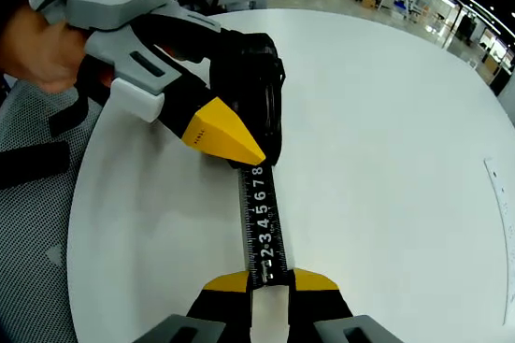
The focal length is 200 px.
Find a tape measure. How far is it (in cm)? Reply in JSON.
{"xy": [266, 262], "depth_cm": 10.7}
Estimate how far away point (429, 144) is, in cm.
17.3
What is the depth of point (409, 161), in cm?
16.3
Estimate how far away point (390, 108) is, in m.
0.19
